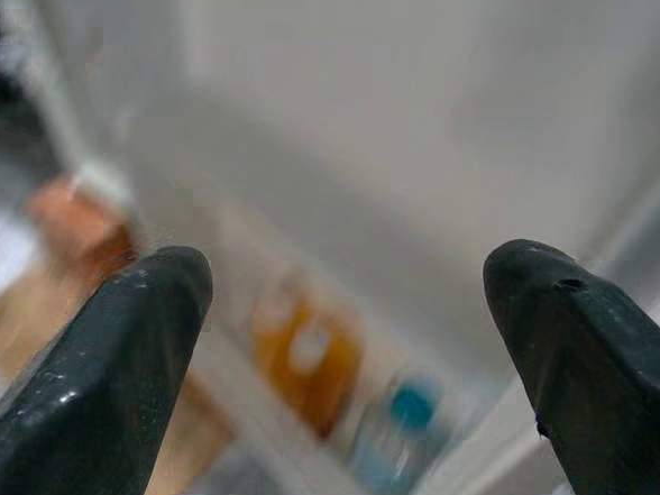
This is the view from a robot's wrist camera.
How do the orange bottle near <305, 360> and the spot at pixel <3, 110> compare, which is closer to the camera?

orange bottle near <305, 360>

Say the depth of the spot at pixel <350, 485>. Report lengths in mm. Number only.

415

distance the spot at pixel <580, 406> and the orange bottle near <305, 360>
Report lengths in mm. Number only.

362

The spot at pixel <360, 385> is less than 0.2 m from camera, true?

No.

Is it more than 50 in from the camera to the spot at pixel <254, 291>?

No.

